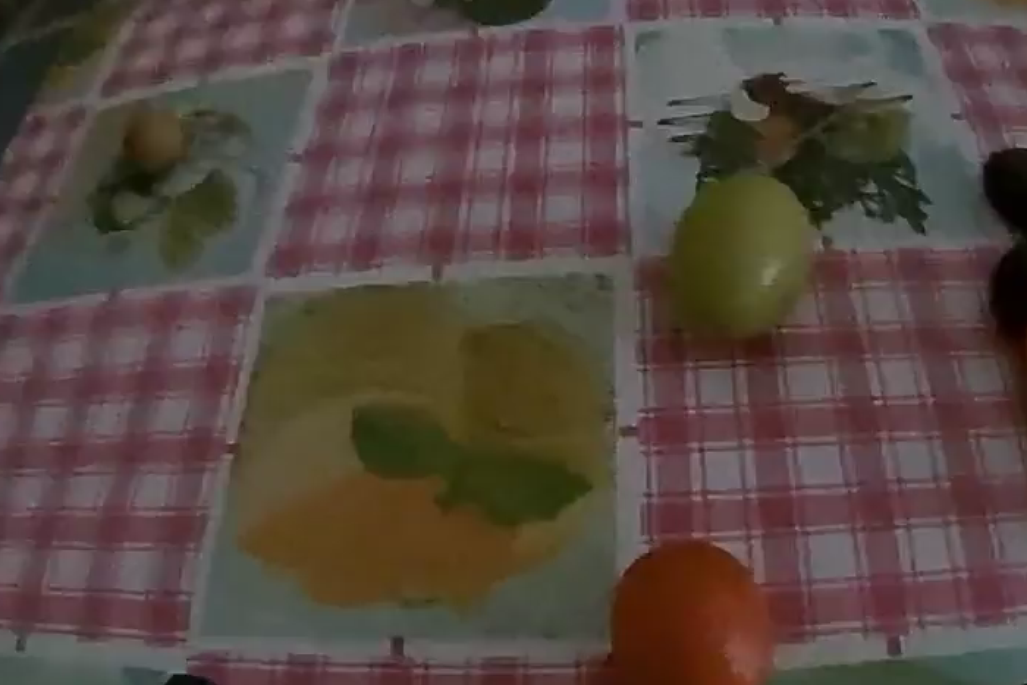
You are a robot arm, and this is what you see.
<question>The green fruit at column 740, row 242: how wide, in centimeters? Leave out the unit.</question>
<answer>3.8</answer>
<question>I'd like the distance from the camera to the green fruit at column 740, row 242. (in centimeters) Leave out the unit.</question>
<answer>23.5</answer>
